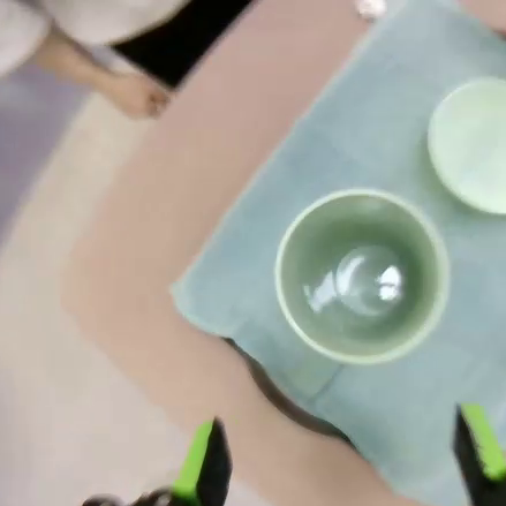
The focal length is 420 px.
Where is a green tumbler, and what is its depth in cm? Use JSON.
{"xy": [362, 278], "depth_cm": 36.3}
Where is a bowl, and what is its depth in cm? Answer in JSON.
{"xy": [497, 143], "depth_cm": 30.3}
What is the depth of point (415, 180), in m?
0.36
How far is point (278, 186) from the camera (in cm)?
36.9
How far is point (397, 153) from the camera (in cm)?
36.2
